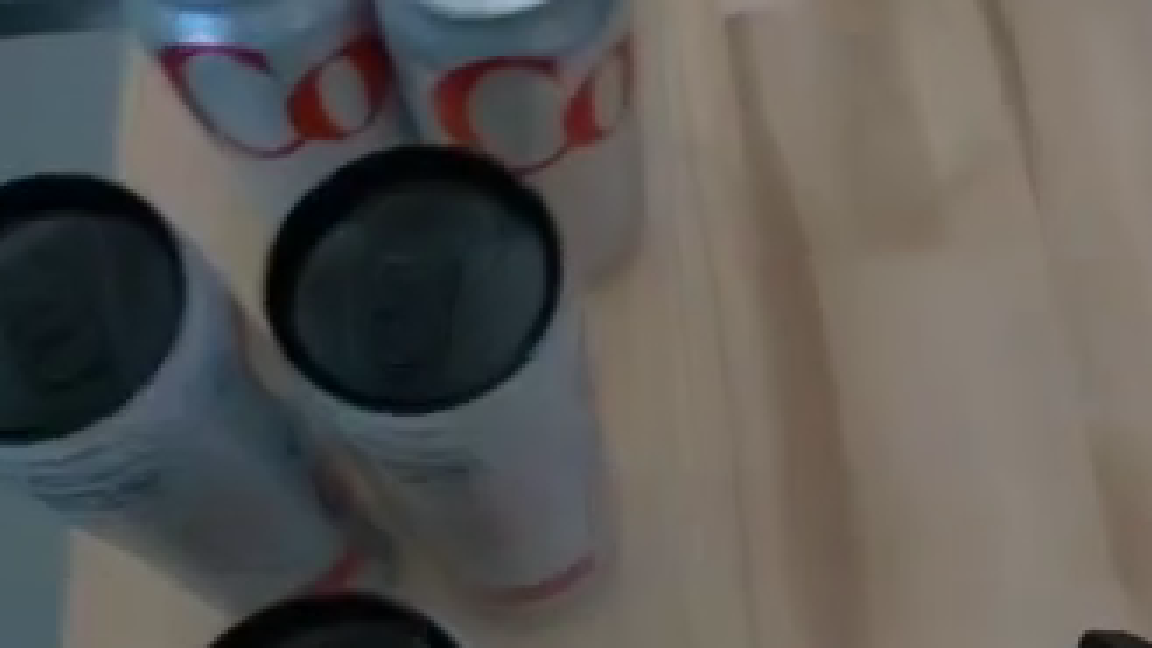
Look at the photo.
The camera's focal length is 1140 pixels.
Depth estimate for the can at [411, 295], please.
Around 0.203 m.
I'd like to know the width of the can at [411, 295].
The can at [411, 295]: about 0.049 m.
